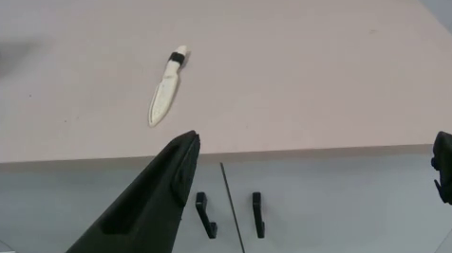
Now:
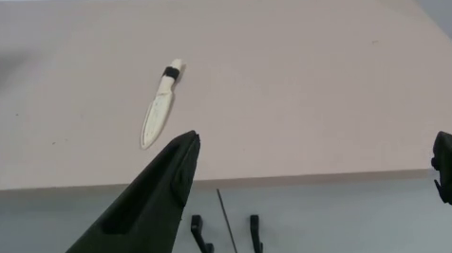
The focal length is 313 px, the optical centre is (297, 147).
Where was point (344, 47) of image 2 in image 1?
[343, 35]
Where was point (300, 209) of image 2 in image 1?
[300, 186]
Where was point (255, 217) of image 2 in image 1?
[258, 194]
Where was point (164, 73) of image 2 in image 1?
[170, 58]
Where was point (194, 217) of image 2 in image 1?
[198, 194]
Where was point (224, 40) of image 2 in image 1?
[227, 28]
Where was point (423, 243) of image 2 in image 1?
[418, 224]
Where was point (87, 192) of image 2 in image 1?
[99, 164]
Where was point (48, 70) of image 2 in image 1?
[58, 54]
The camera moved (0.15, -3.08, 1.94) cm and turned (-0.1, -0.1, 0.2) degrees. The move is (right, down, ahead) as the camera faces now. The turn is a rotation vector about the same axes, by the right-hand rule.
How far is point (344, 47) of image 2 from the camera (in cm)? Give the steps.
Match in image 1: (343, 35)
Lens distortion: small
Without the rotation = (343, 35) rotated by (0.1, 0.1, -0.2) degrees = (343, 34)
Parallax in y = 34 - 47 = -13 px
Pixels from centre = 34 - 147 = -113 px
Depth = (focal length * move down - pixels from centre * move ahead) / parallax = (313 * (-3.08) - (-113) * 1.94) / (-13) = (-964.04 - (-219.22)) / (-13) = -744.82 / (-13) = 57.3 cm
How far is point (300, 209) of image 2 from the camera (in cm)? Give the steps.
Match in image 1: (300, 186)
Lens distortion: small
Without the rotation = (300, 186) rotated by (0.1, 0.1, -0.2) degrees = (301, 185)
Parallax in y = 185 - 209 = -24 px
Pixels from centre = 185 - 147 = 38 px
Depth = (focal length * move down - pixels from centre * move ahead) / parallax = (313 * (-3.08) - 38 * 1.94) / (-24) = (-964.04 - 73.72) / (-24) = -1037.76 / (-24) = 43.2 cm
